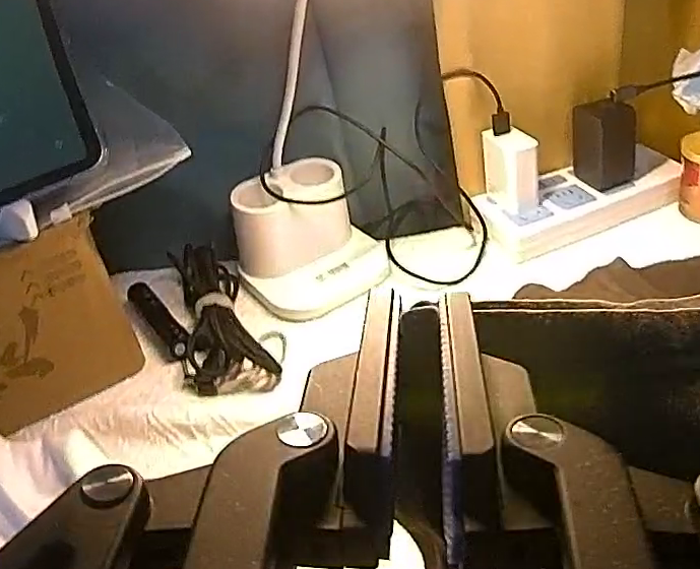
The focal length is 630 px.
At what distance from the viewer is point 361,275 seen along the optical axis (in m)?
0.467

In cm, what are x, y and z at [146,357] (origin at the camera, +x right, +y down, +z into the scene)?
(-14.6, 5.6, 43.4)

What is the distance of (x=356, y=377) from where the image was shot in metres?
0.101

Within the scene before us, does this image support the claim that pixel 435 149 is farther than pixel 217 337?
Yes

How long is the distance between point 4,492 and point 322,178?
318 millimetres

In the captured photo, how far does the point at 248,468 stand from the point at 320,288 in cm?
38.4

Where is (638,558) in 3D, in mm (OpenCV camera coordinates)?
(29, 31, 58)

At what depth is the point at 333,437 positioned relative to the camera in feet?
0.278

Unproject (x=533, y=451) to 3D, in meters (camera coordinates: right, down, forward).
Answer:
(0.023, 0.023, 0.078)

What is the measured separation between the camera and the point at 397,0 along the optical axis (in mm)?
411

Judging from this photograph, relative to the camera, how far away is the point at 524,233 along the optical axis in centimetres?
45.4

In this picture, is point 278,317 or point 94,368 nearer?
point 94,368

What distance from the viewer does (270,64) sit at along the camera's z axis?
412 millimetres

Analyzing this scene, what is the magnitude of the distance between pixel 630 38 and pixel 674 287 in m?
0.220

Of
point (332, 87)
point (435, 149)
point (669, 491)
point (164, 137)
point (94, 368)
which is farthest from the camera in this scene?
point (435, 149)

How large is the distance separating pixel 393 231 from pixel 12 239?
1.012ft

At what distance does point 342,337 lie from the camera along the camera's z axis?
0.431 meters

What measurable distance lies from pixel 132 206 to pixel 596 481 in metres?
0.456

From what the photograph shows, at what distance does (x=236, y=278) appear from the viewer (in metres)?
0.490

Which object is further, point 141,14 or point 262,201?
point 262,201

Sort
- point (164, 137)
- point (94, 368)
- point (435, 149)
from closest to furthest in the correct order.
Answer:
point (164, 137) < point (94, 368) < point (435, 149)

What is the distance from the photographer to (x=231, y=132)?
0.445m

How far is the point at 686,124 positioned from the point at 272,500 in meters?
0.549
